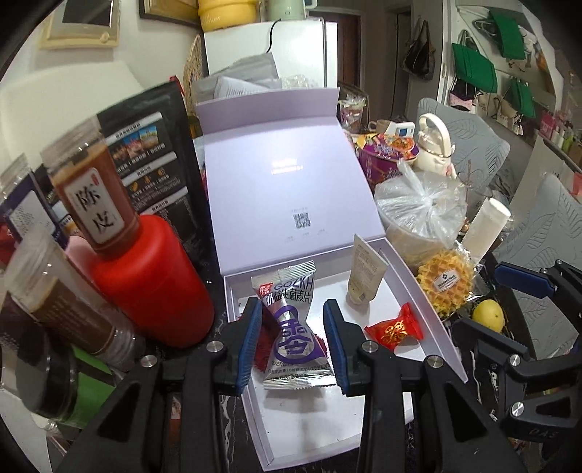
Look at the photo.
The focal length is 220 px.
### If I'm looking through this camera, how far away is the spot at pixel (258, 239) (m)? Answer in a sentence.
The spot at pixel (258, 239) sits about 0.270 metres away.

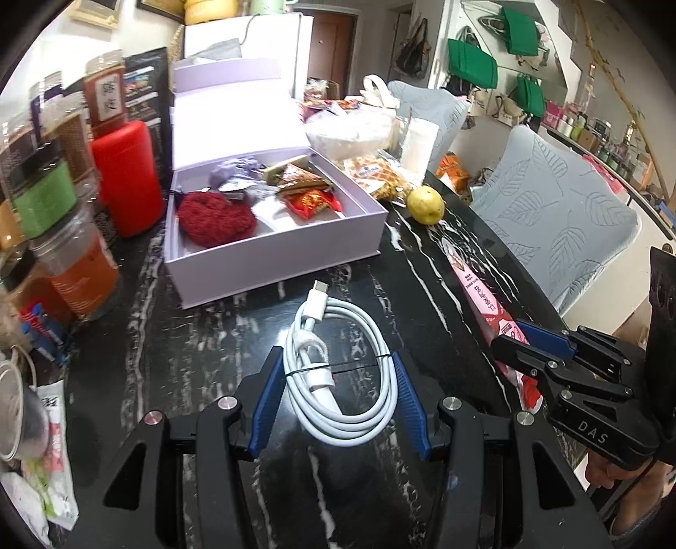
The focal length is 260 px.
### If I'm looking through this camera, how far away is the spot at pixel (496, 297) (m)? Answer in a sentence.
The spot at pixel (496, 297) sits about 0.276 metres away.

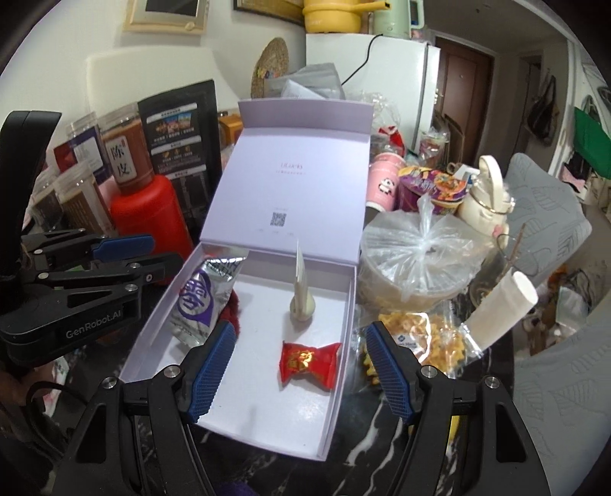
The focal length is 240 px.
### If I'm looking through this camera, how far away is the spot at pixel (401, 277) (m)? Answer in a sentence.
The spot at pixel (401, 277) sits about 0.229 metres away.

